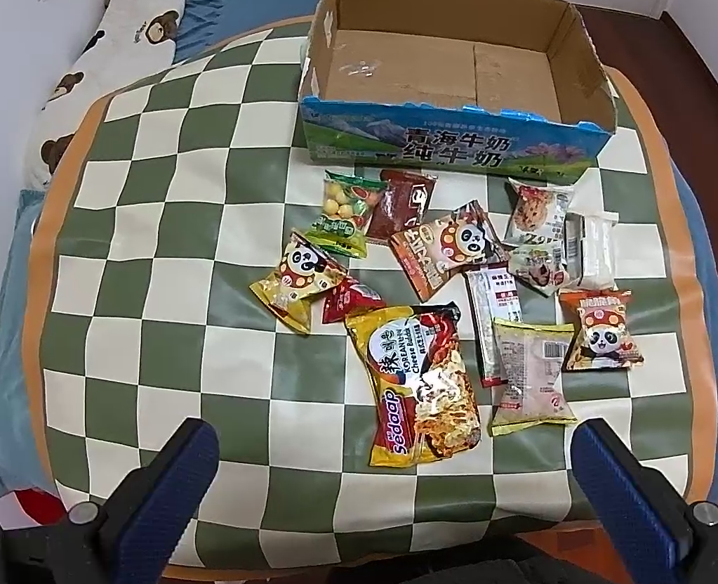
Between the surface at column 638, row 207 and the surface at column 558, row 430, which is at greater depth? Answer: The surface at column 638, row 207.
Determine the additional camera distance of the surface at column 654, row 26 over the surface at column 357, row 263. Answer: 1236 millimeters.
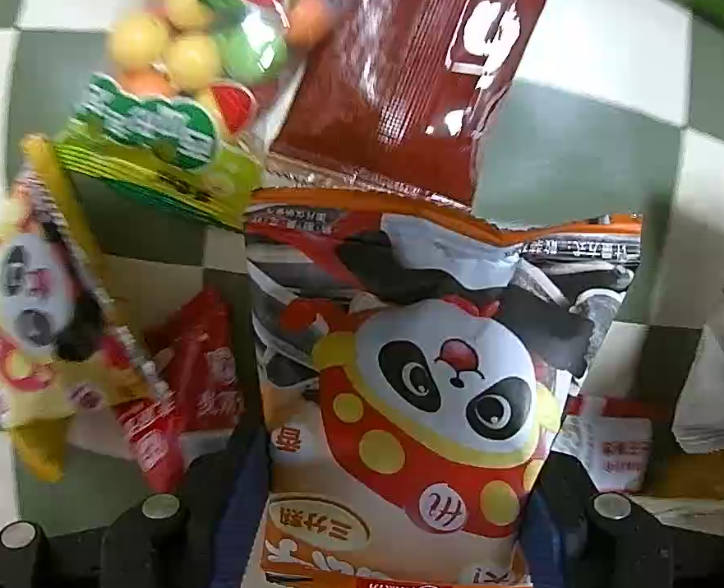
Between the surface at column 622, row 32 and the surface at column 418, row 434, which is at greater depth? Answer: The surface at column 622, row 32.
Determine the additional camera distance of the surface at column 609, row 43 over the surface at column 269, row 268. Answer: 76 millimeters.
